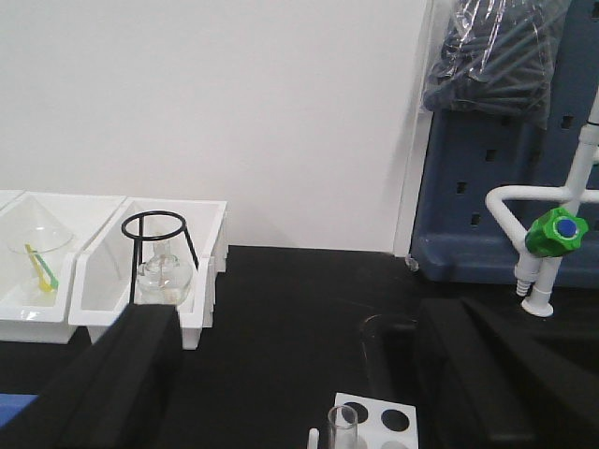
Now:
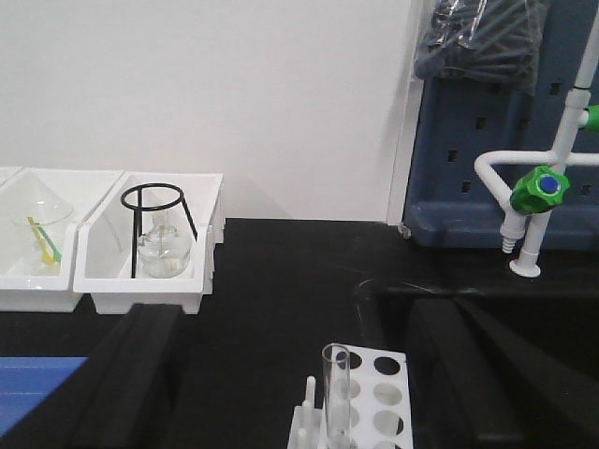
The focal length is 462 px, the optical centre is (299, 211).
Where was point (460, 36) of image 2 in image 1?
[470, 69]
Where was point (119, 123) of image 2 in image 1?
[123, 148]
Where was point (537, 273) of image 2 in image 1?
[550, 312]
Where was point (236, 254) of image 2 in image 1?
[238, 285]
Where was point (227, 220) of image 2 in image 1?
[230, 247]
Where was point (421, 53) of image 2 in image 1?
[430, 85]
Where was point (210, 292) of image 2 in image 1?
[209, 325]
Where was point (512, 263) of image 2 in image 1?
[524, 301]
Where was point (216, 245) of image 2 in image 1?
[218, 274]
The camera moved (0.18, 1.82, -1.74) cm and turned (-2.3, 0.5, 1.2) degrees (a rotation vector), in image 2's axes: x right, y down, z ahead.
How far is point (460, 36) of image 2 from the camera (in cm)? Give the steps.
In image 1: (470, 69)
Lens distortion: small
With the camera's turn undone = (470, 69) rotated by (2.3, -0.5, -1.2) degrees = (464, 45)
Disparity in y = 45 - 36 = 9 px, too small to triangulate
Depth by eye ≈ 61.4 cm
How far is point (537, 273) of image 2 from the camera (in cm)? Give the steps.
In image 1: (550, 312)
Lens distortion: small
With the camera's turn undone = (550, 312) rotated by (2.3, -0.5, -1.2) degrees = (545, 287)
Disparity in y = 287 - 273 = 14 px
Pixels from centre = 287 - 211 = 76 px
Depth = (focal length · move down - pixels from centre · move ahead) / disparity = (462 · 1.82 - 76 · (-1.74)) / 14 = (840.84 - (-132.24)) / 14 = 973.08 / 14 = 69.5 cm
